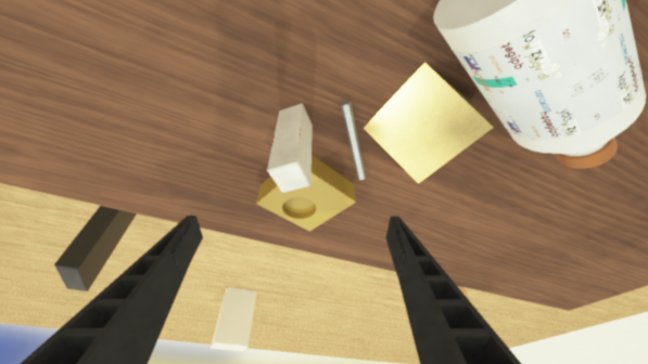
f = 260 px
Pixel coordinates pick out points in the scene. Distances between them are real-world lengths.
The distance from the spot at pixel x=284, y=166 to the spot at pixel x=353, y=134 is 8 cm.
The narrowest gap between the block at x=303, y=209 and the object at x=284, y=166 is 2 cm.
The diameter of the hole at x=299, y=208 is 3 cm.
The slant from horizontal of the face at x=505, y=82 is 48 deg.
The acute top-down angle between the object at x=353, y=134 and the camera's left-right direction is 76 deg.
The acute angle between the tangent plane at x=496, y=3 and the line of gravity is 0 deg.
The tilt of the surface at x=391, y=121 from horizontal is 35 deg.
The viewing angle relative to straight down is 45 deg.
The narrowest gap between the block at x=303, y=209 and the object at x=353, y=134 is 1 cm.
